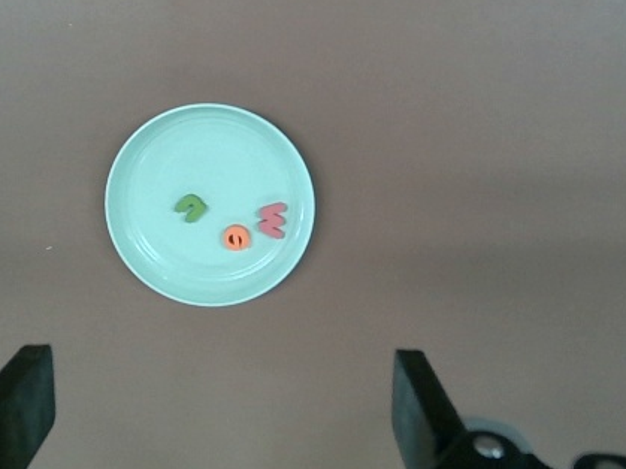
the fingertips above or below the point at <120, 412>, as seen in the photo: above
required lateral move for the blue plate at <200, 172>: left
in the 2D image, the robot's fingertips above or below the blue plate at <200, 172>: below
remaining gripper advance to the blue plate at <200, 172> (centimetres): 39.9
